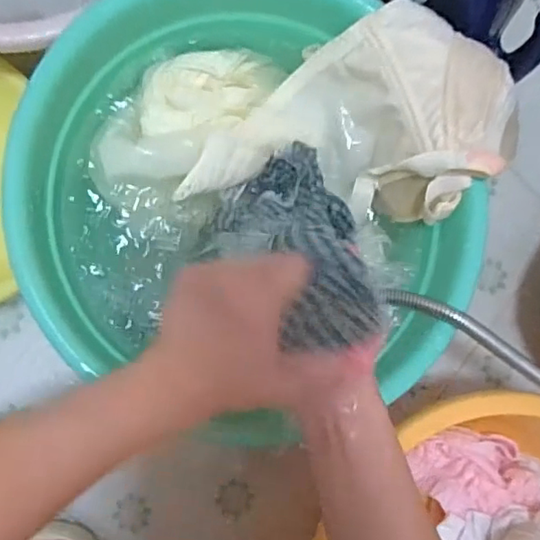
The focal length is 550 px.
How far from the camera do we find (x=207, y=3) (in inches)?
18.72

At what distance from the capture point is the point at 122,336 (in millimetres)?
474

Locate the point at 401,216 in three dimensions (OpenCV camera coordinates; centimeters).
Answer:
(12.3, -4.8, 53.2)

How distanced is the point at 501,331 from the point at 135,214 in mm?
423

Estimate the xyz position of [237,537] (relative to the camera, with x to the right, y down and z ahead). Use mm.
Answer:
(-34, 281, 554)

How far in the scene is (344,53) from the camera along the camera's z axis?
493 mm

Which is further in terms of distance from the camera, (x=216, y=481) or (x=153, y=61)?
(x=216, y=481)

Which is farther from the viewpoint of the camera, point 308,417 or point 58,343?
point 58,343

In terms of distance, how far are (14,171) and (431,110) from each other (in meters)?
0.33

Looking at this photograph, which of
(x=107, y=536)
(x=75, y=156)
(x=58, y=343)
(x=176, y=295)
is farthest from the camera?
(x=107, y=536)

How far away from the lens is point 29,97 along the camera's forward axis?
1.379ft

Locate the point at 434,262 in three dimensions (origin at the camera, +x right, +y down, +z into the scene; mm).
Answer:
(148, -5, 510)

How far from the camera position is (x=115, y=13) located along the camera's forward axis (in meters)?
0.44

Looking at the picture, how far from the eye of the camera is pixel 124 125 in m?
0.50

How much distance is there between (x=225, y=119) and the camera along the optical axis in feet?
1.64

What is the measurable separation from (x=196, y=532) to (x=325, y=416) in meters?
0.29

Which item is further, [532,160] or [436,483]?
[532,160]

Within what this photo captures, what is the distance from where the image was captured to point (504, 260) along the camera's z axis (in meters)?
0.65

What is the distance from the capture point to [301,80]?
0.51m

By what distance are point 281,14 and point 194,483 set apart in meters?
0.45

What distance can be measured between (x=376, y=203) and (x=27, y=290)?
32.3 centimetres

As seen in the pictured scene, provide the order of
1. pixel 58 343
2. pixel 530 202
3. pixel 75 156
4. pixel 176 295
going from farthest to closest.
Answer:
1. pixel 530 202
2. pixel 75 156
3. pixel 58 343
4. pixel 176 295

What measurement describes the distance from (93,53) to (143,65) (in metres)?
0.06
